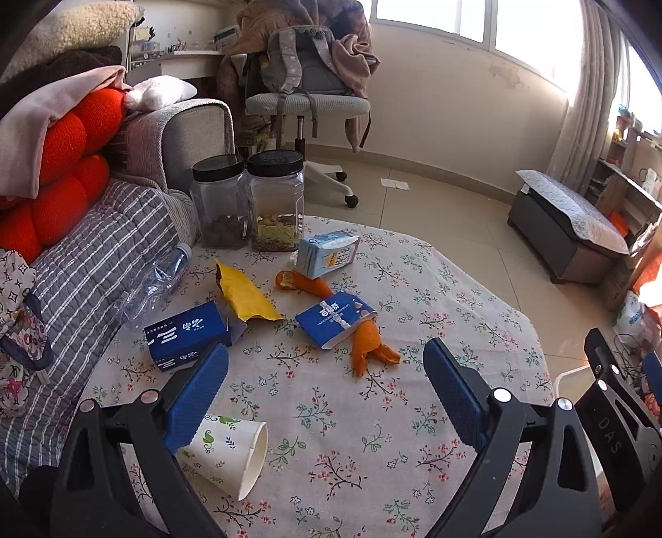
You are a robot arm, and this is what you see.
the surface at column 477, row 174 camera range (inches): 59.3
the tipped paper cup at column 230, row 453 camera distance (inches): 6.6
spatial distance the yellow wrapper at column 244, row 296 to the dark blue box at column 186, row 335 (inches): 3.6
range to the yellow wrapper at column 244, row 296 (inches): 12.5
